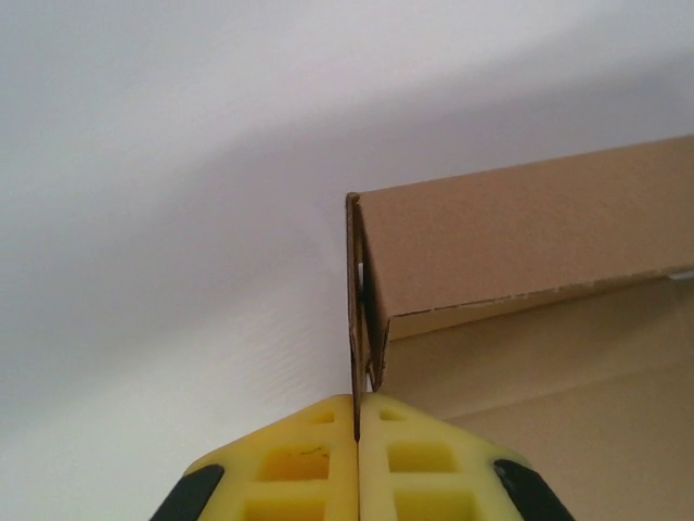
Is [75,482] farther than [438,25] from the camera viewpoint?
No

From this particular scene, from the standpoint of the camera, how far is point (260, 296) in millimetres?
194

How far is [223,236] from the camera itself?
0.644 ft

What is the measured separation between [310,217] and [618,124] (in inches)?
6.56

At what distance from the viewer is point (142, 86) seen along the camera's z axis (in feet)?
0.664

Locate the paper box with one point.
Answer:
(521, 239)

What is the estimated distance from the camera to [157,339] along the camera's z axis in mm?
188

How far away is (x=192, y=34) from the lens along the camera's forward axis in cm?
20.7

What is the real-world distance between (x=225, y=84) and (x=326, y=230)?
3.44 inches

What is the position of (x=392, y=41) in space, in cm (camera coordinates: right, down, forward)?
(2.5, -11.1, 21.5)

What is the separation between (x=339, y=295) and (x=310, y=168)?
6.2 centimetres

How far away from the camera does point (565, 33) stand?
0.730ft

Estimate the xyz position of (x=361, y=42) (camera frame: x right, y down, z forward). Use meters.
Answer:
(0.009, -0.110, 0.213)

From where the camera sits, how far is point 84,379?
7.24 inches

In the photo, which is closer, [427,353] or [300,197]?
[427,353]

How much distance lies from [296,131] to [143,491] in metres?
0.174

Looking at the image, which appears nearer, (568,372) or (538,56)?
(568,372)

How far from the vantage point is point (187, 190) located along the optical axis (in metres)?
0.198
